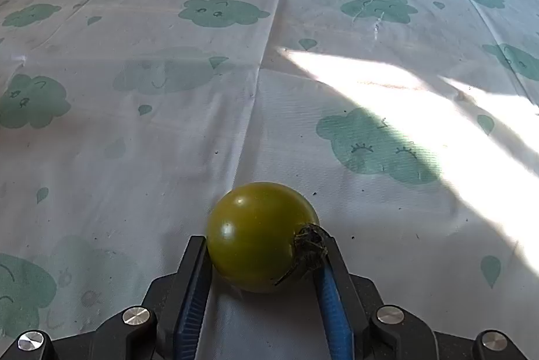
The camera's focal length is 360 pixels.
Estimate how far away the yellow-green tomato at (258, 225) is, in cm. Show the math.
Real size ≈ 3.4 cm
Edge pixels: (228, 280), (282, 185)
Size in the image = √((282 - 228)² + (280 - 185)²) = 109 px
Distance = focal length · real size / size in the image = 360 · 3.4 / 109 = 11.2 cm
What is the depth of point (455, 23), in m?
0.25
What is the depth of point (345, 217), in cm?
13.9
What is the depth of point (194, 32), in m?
0.22
